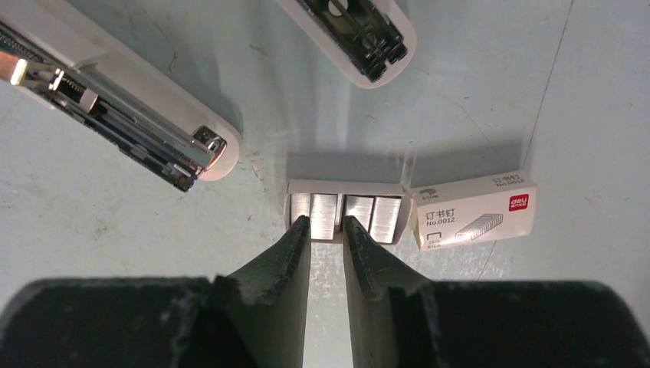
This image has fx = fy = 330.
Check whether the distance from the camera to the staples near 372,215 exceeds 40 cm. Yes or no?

no

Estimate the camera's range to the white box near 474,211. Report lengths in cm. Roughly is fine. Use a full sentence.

The z-distance from the camera to the white box near 474,211 is 15 cm.

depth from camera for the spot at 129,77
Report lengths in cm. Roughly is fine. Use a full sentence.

The camera sees the spot at 129,77 at a depth of 12 cm.

